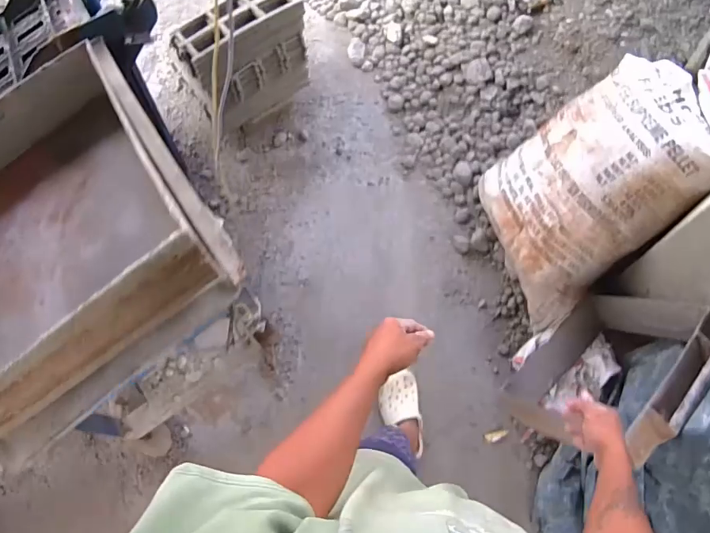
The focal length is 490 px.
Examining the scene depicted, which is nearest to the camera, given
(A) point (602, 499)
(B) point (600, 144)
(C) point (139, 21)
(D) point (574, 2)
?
(A) point (602, 499)

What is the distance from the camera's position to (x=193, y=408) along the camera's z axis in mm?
1337

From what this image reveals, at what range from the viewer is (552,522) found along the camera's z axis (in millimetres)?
1202

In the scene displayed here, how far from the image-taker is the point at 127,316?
1.820 feet

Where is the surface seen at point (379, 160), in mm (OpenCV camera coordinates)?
(83, -370, 1668)

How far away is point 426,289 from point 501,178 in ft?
1.368

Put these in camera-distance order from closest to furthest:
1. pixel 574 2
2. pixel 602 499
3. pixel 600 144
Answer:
1. pixel 602 499
2. pixel 600 144
3. pixel 574 2

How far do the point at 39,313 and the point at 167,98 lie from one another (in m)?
1.382

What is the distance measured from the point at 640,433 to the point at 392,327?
69.8cm

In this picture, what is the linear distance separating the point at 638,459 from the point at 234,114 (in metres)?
1.558

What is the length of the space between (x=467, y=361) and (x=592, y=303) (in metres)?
0.426

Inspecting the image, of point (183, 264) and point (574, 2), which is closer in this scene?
point (183, 264)

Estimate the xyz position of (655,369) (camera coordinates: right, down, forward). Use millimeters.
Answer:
(870, 311, 1207)

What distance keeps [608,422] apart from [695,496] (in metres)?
0.574

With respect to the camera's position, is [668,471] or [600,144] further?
[600,144]

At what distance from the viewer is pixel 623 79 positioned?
109.7 centimetres

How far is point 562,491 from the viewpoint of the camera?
4.035 ft

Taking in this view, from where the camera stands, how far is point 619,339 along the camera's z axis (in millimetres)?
1394

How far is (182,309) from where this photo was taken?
61.5 cm

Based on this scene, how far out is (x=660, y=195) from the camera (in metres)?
1.034

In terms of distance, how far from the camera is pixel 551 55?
60.21 inches

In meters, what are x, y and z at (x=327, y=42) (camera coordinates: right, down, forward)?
(-0.132, -0.932, 1.883)

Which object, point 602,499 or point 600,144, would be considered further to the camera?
point 600,144
